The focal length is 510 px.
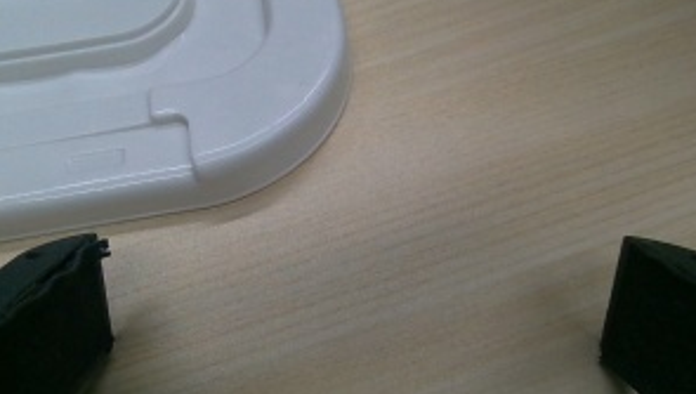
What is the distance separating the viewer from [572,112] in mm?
130

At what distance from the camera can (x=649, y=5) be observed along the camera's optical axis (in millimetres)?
149

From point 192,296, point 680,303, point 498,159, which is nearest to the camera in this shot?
point 680,303

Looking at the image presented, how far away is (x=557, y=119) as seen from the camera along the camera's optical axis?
12.8cm

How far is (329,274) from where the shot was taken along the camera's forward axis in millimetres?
106

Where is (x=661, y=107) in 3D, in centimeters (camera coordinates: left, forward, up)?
(-7.6, 13.2, 2.2)

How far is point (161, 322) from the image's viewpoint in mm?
99

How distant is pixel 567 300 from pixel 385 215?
0.134ft

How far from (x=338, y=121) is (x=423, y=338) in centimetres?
5.5

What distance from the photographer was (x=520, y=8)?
14.6 cm

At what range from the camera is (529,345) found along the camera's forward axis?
0.102 m

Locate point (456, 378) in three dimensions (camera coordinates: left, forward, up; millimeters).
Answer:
(-21, 98, -35)

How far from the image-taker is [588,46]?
141 millimetres

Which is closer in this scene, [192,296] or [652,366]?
[652,366]

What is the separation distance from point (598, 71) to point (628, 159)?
0.026m

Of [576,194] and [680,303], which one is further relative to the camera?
[576,194]

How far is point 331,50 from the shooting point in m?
0.119

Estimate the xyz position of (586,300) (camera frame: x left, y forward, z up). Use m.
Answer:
(-0.048, 0.107, -0.021)

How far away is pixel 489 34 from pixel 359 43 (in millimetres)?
35

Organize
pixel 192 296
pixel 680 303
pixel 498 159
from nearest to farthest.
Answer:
pixel 680 303 < pixel 192 296 < pixel 498 159

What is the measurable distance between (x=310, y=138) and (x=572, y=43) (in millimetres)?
76

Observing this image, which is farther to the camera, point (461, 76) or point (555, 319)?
point (461, 76)

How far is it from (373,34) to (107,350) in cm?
10.0
